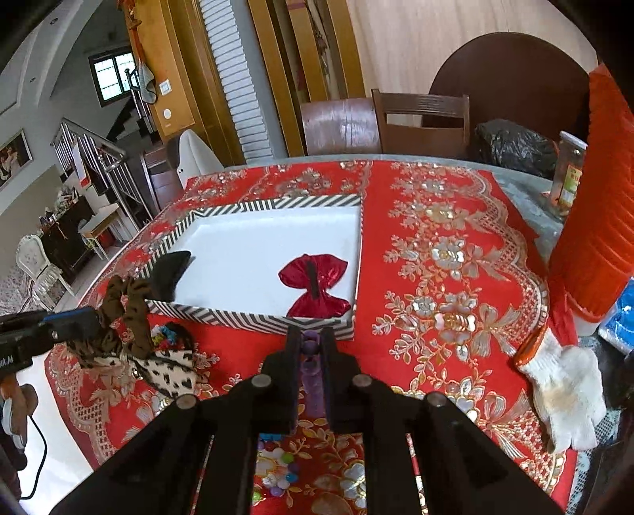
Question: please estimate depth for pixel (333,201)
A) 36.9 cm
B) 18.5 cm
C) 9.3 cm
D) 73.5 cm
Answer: A

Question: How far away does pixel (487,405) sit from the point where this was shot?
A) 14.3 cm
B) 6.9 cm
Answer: A

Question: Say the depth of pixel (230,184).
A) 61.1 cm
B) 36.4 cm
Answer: A

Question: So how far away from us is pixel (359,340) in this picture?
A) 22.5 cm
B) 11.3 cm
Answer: A

